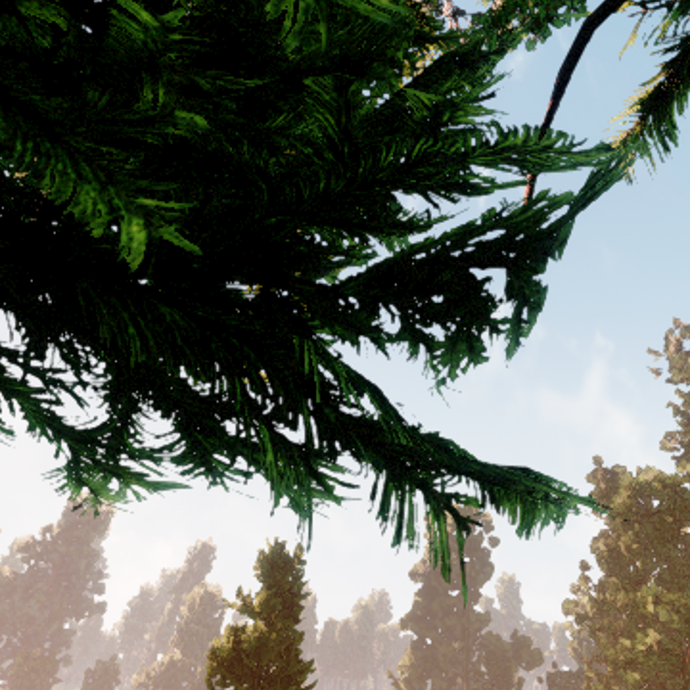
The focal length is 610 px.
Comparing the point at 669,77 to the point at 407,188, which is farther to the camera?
the point at 669,77

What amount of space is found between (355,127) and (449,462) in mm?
1427

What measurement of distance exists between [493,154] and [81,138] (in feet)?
3.12

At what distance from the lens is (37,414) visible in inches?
108

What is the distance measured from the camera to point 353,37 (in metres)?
4.14

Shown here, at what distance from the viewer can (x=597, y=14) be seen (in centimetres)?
608

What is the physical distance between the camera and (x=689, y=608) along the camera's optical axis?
144 ft

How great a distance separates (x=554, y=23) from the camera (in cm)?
1097

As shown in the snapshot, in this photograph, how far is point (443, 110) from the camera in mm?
1462

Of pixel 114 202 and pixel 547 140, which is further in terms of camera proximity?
pixel 547 140

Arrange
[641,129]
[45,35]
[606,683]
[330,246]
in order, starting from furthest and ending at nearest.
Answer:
[606,683] > [641,129] > [330,246] > [45,35]

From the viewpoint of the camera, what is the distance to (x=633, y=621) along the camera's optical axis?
50022 millimetres

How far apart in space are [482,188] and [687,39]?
22.0 ft

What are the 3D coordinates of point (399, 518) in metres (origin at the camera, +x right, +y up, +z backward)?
(0.27, -0.81, -2.87)

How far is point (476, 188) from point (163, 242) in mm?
1107

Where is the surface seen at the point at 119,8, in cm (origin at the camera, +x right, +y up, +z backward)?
(-118, 181, -343)

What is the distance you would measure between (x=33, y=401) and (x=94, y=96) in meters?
1.76

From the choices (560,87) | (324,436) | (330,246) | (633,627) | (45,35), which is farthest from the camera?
(633,627)

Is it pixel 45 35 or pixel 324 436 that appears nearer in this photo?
pixel 45 35

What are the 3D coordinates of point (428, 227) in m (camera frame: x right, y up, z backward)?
(0.30, 0.41, -2.10)

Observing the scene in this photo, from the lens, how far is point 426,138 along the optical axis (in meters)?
1.65

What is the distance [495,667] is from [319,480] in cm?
8367

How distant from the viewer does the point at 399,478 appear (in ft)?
9.15
